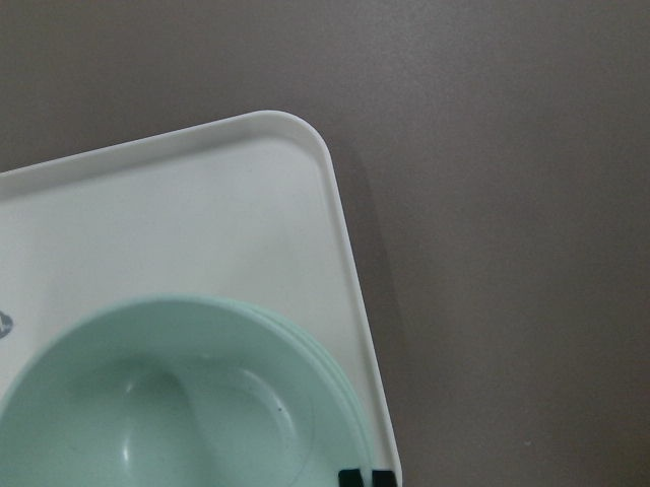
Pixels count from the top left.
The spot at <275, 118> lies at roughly 25.3 centimetres from the camera.
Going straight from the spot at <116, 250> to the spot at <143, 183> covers 4.0 centimetres.
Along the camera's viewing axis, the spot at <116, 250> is 25.8 centimetres out.
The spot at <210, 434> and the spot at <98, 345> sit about 6.8 centimetres from each other.
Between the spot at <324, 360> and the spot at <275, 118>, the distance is 13.0 centimetres.
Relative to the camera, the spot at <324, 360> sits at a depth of 22.2 centimetres.
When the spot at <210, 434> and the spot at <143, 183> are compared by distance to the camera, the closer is the spot at <210, 434>.
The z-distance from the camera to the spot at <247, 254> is 25.2 centimetres.
